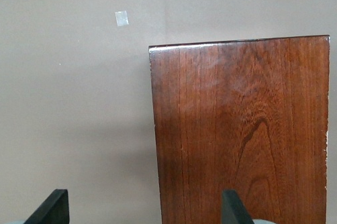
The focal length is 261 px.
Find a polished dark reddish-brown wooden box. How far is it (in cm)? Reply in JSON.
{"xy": [240, 138], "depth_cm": 37.9}
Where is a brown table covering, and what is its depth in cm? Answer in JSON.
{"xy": [46, 104], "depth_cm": 57.4}
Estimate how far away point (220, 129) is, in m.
0.376
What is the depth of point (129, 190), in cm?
60.5
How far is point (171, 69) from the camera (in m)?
0.363
